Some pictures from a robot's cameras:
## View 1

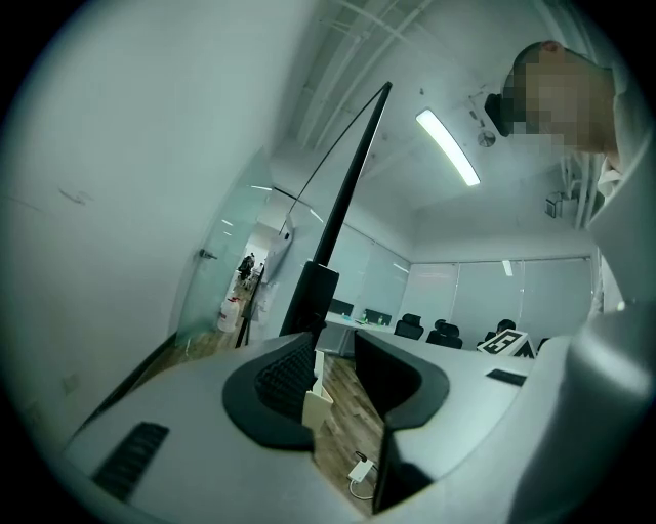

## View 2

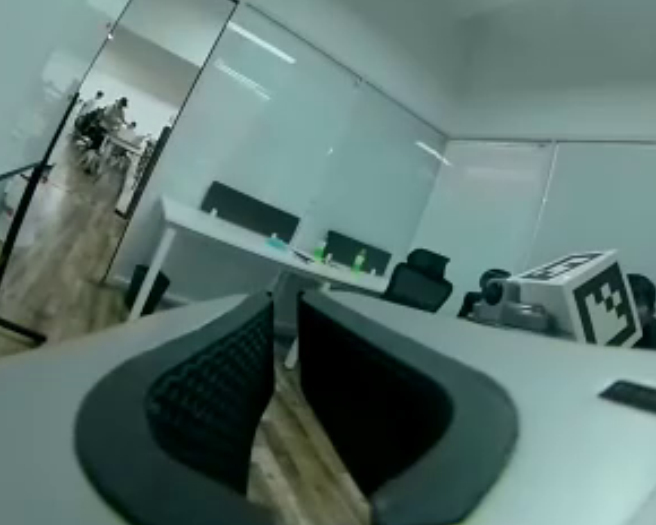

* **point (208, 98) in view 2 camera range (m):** 2.15
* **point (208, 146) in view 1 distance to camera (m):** 0.74
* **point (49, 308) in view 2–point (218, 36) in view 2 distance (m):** 2.14
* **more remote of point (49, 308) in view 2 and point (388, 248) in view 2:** point (388, 248) in view 2
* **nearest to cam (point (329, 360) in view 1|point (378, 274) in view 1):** point (329, 360) in view 1
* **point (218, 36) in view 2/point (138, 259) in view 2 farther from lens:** point (138, 259) in view 2
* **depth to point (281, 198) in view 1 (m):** 2.39
